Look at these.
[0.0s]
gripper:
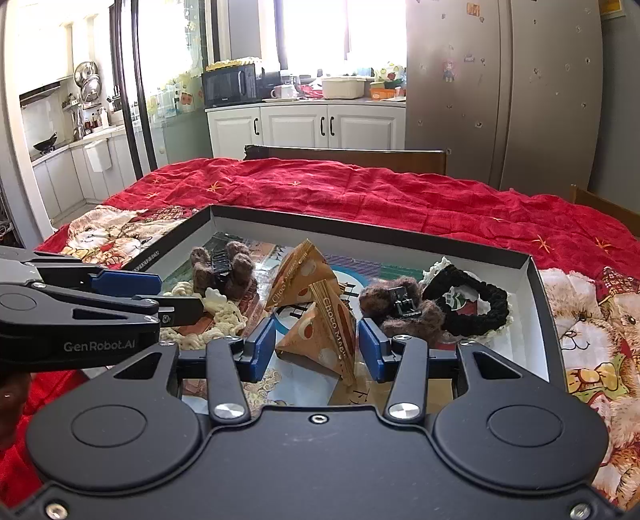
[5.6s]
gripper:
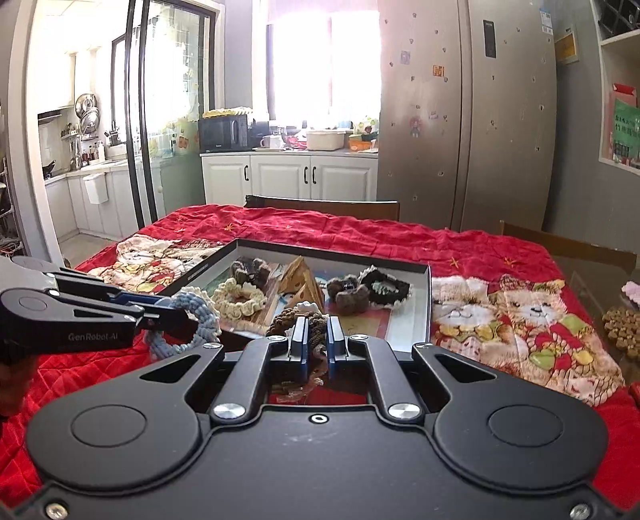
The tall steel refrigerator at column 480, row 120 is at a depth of 1.143 metres.
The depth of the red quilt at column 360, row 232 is 0.621 metres.
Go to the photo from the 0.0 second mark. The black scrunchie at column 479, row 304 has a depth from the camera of 0.203 metres.
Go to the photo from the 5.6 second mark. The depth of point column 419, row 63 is 1.125 metres.
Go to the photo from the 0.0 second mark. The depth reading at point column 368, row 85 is 1.616 metres.
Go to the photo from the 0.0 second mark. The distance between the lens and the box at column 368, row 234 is 0.253 metres.
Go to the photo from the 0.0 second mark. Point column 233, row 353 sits 0.091 metres from the camera.
